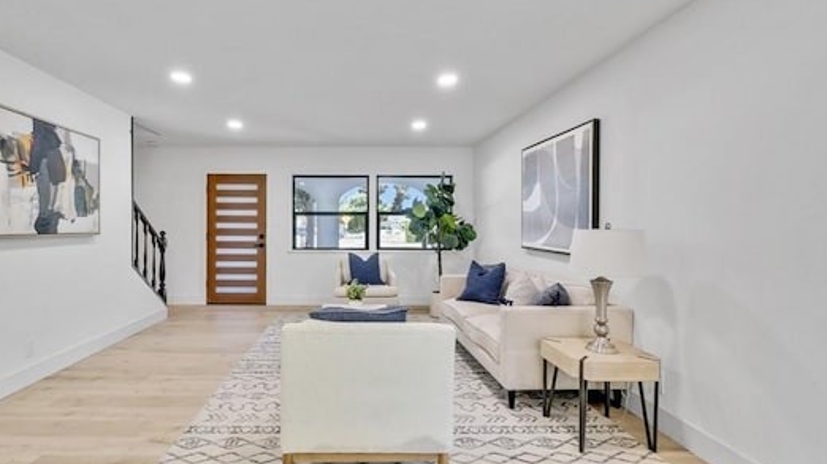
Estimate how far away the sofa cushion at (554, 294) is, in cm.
347.1
